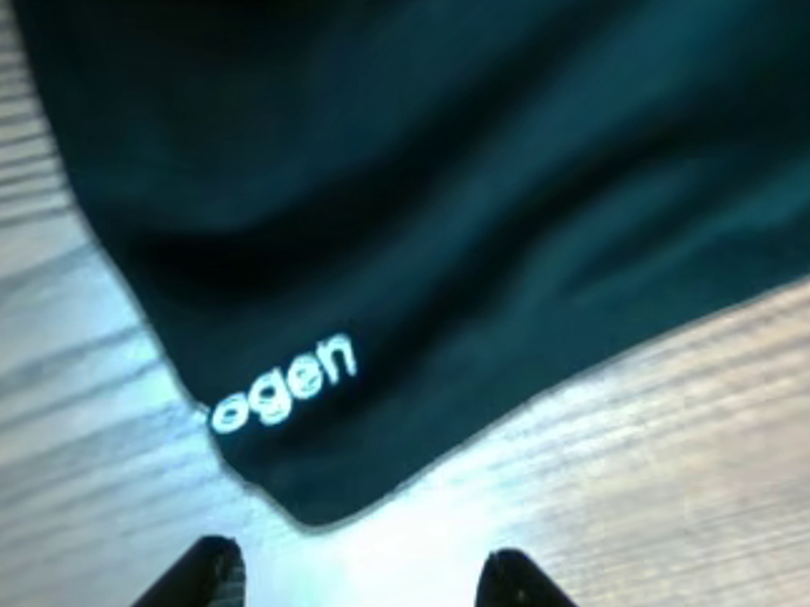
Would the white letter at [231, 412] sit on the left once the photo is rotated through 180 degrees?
No.
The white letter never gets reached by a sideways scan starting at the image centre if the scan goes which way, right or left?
Right.
